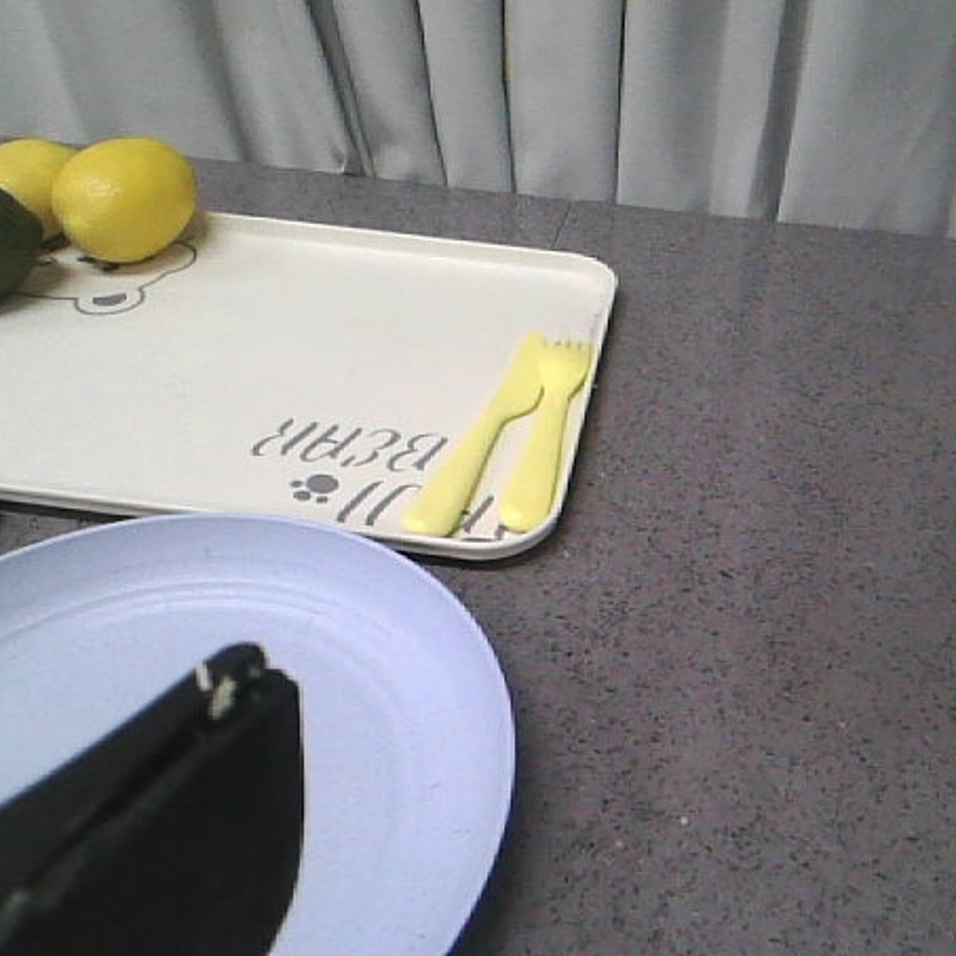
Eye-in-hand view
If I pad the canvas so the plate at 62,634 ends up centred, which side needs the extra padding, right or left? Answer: Left
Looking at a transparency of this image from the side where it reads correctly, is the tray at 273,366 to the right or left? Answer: Left
